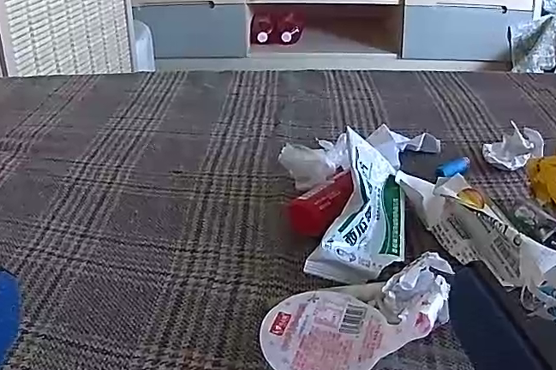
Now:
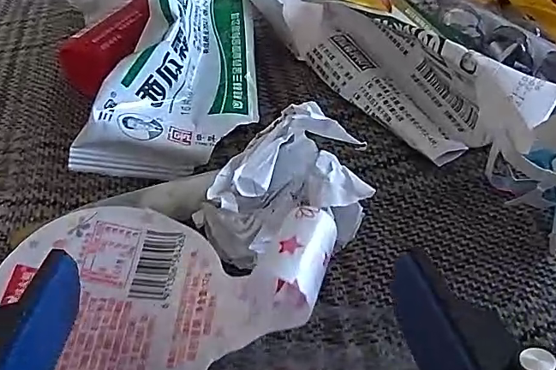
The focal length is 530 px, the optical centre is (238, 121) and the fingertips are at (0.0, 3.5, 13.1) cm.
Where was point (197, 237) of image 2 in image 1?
[373, 309]
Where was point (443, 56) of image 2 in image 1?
[506, 236]
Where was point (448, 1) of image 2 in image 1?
[520, 201]
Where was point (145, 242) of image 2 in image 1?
[347, 309]
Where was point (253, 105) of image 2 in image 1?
[402, 252]
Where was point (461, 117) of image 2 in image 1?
[513, 270]
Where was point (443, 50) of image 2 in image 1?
[506, 232]
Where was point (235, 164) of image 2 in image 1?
[396, 277]
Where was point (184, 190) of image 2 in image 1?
[364, 289]
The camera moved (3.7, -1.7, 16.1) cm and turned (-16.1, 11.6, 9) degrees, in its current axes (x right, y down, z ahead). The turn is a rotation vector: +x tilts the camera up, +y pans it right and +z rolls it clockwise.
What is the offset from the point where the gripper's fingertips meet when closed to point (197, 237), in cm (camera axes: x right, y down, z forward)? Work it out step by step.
Same point in image 1: (373, 309)
Lens distortion: too large to triangulate
Estimated depth ~ 14.1 cm
Right of the camera = (x - centre x) * depth / focal length = (197 - 238) * 14.1 / 530 = -1.1 cm
Down from the camera = (y - centre y) * depth / focal length = (237 - 121) * 14.1 / 530 = 3.1 cm
Offset = (right, down, depth) - fingertips = (-1.1, 3.1, 14.1) - (0.0, 3.5, 13.1) = (-1.1, -0.4, 1.0) cm
Between the fingers? maybe
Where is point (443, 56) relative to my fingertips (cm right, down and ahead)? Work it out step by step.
Same point in image 1: (506, 236)
Lens distortion: too large to triangulate
Estimated depth ~ 16.8 cm
Right of the camera ~ 6.9 cm
Down from the camera ~ -2.2 cm
Offset = (right, down, depth) - fingertips = (6.9, -2.2, 16.8) - (0.0, 3.5, 13.1) = (6.9, -5.7, 3.7) cm
Between the fingers? no
